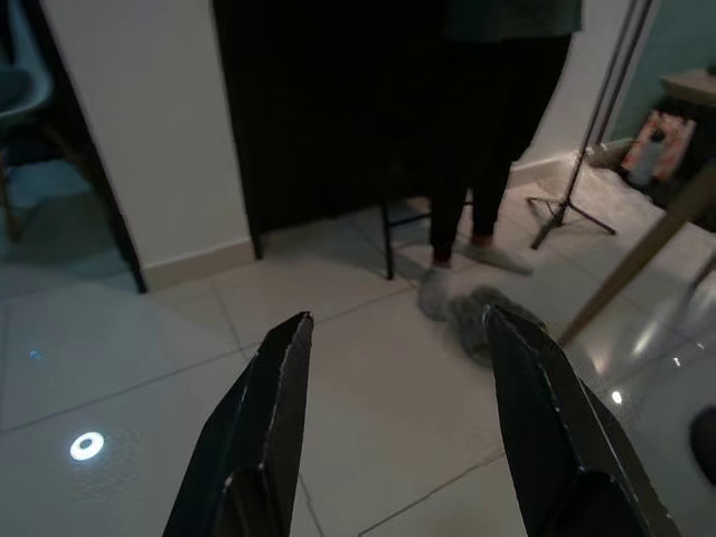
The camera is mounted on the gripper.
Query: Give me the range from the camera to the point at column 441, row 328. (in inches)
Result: 48.0 inches
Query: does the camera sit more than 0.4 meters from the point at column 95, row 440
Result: yes
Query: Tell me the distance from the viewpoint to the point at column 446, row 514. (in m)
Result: 0.860 meters
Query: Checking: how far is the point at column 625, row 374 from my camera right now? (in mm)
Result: 1128 millimeters
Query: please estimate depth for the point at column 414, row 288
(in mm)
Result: 1338 millimeters
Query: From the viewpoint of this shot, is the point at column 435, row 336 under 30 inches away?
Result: no
